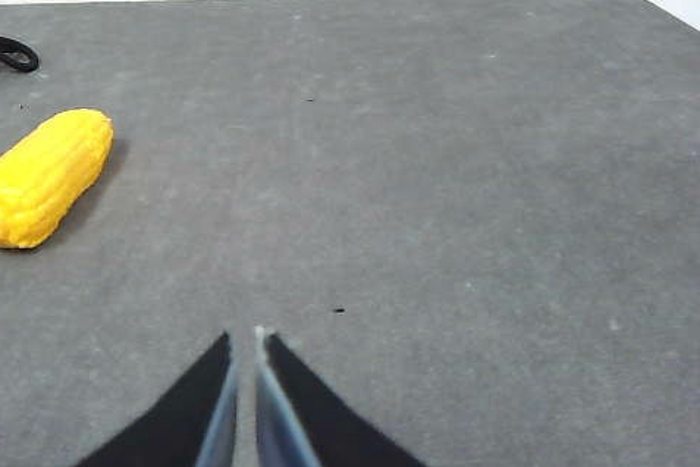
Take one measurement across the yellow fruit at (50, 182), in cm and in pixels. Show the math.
Real size ~ 4.6 cm
Endpoints: (13, 145), (71, 203)
Apparent size = sqrt((71 - 13)**2 + (203 - 145)**2) = 82 px
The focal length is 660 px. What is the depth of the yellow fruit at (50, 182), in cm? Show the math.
Depth = focal length * real size / apparent size = 660 * 4.6 / 82 = 37.0 cm
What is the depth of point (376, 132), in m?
0.462
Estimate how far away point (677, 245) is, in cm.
34.7
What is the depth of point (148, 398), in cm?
27.2
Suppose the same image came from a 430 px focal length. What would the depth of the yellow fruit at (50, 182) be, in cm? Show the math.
Depth = focal length * real size / apparent size = 430 * 4.6 / 82 = 24.1 cm
